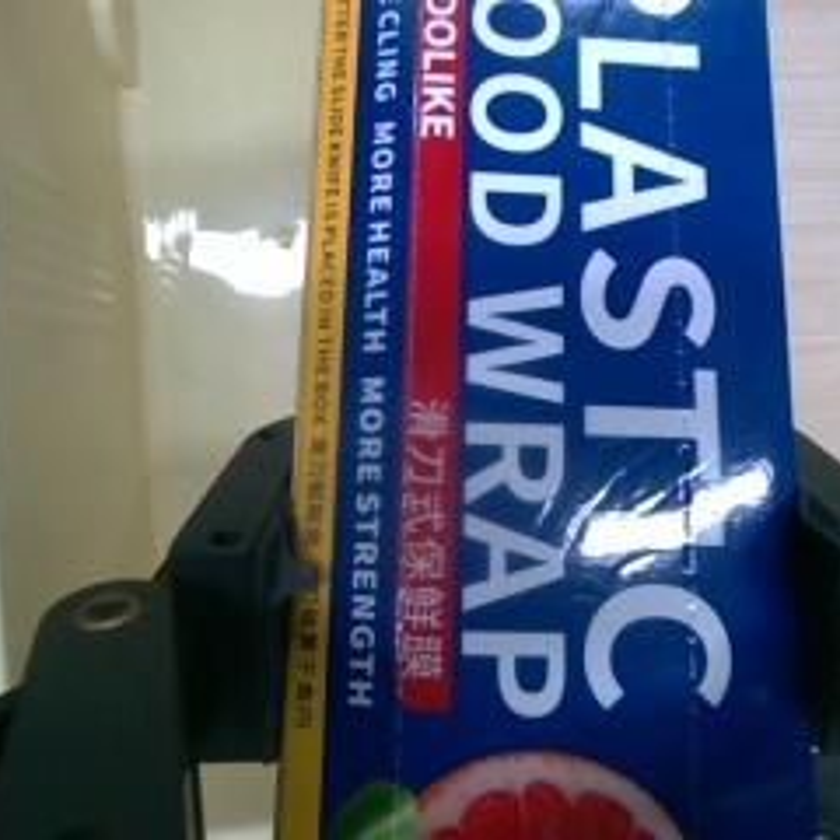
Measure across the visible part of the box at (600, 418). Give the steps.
Real size ≈ 5.6 cm
Opposite edges: (299, 418), (789, 418)
Apparent size = 789 − 299 = 490 px
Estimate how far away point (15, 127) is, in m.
0.244
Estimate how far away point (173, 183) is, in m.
0.345
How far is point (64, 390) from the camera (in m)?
0.263
